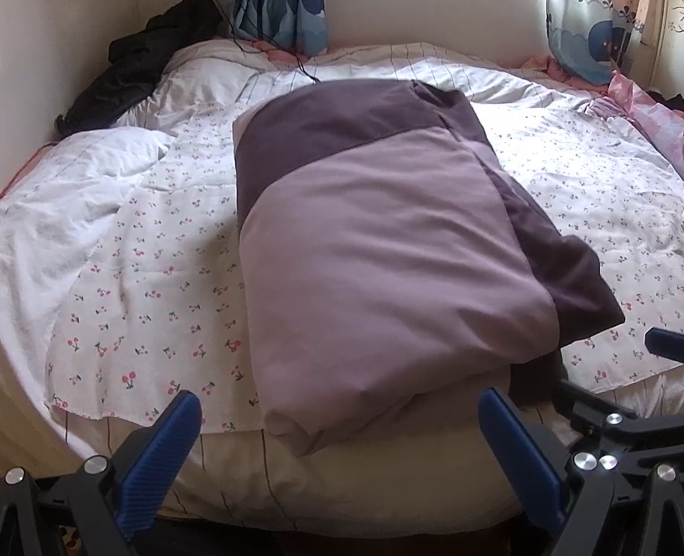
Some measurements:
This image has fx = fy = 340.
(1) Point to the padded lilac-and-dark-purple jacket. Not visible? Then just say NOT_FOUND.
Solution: 381,261
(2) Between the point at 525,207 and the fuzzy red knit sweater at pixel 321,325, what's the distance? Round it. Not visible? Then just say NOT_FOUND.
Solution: NOT_FOUND
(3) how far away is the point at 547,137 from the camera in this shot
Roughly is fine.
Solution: 616 mm
